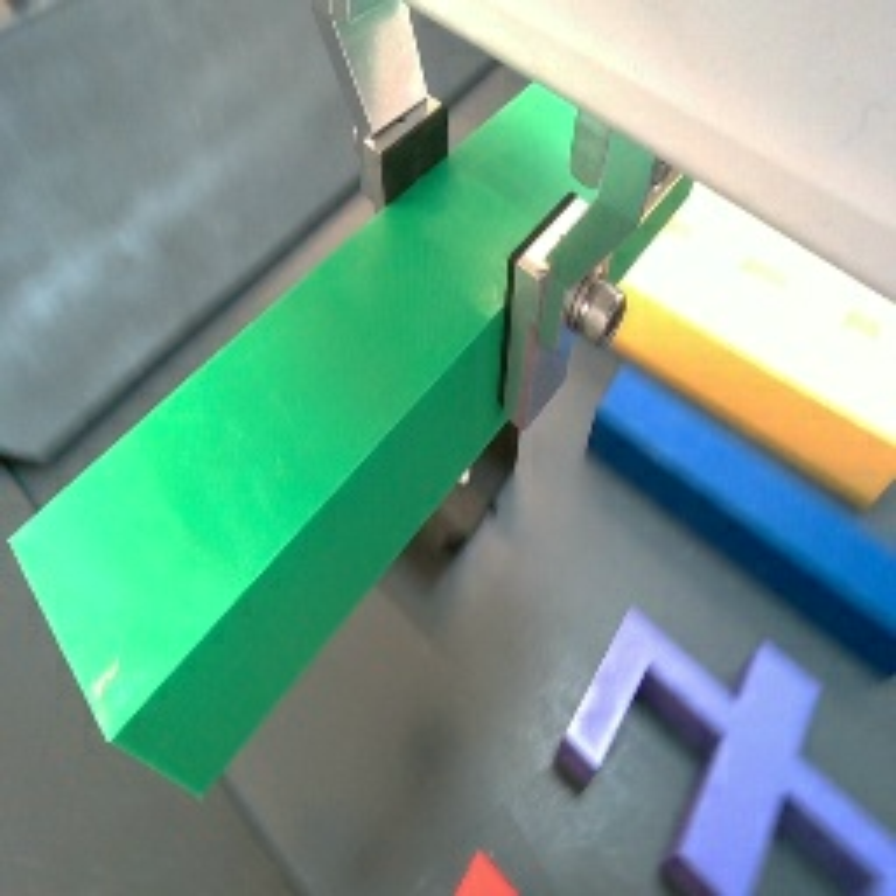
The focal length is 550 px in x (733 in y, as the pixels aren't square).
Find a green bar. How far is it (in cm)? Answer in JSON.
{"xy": [201, 565], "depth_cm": 8.5}
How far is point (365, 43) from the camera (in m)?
0.112
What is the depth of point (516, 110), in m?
0.145
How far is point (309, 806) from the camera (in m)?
0.289
